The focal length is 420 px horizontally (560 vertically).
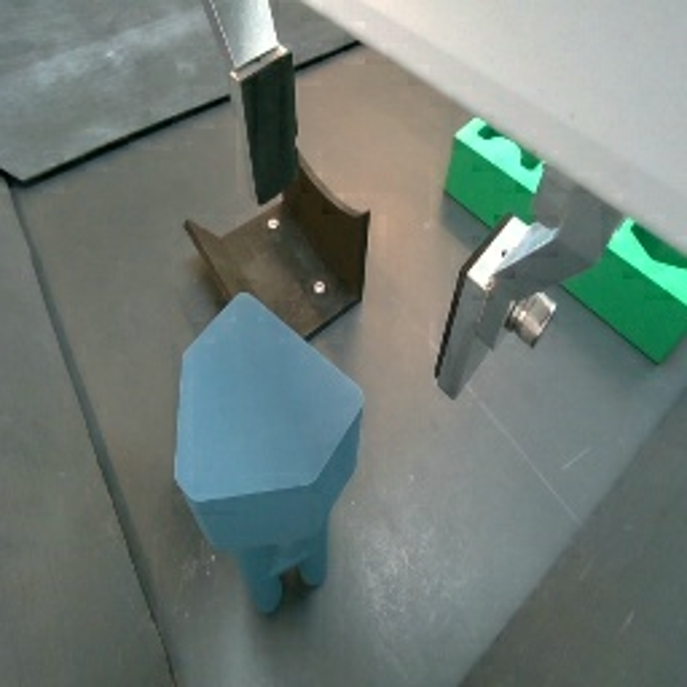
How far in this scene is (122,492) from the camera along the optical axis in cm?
28.6

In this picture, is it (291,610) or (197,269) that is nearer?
(291,610)

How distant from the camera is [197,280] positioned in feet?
1.24

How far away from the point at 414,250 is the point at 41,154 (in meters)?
0.39

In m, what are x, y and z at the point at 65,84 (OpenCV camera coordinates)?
(-0.286, -0.206, 0.439)

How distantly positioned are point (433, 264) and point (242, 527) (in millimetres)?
295

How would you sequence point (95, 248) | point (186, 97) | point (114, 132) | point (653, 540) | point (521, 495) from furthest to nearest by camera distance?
point (186, 97), point (114, 132), point (95, 248), point (521, 495), point (653, 540)

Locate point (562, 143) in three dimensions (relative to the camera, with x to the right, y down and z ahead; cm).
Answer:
(3.7, -2.5, 6.9)

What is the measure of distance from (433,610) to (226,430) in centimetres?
18.1

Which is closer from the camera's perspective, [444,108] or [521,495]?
[521,495]

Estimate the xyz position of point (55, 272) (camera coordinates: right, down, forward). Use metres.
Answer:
(-0.255, -0.048, 0.377)

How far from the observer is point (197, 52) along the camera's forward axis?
493mm

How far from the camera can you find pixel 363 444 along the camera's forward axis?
0.31 metres

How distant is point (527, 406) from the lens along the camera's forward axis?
0.33m

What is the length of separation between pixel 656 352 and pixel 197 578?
37.6 cm

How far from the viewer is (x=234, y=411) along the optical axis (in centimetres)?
14.7

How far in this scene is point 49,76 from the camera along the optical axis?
0.43 m

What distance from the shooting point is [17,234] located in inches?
14.96

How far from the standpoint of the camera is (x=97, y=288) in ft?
1.21

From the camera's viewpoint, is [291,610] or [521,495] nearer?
[291,610]

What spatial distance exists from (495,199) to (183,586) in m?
0.36

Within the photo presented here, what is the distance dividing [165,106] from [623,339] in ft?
1.65

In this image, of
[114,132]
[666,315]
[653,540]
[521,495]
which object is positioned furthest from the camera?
[114,132]
